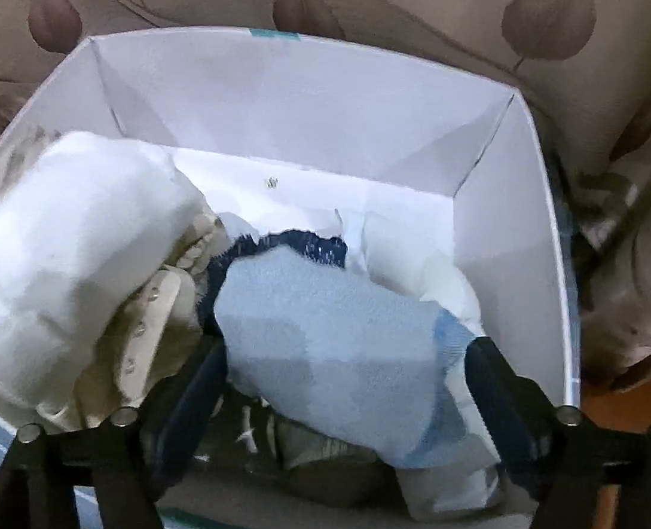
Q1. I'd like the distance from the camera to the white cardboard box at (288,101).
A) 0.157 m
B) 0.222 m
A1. B

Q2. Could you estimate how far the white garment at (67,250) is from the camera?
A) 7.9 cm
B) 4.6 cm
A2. A

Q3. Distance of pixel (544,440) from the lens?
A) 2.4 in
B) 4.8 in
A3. A

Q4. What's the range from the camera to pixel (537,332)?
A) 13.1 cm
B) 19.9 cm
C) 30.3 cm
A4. A

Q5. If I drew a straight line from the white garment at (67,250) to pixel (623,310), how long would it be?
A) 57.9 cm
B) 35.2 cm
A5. B

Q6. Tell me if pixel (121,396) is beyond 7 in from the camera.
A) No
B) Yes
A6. A

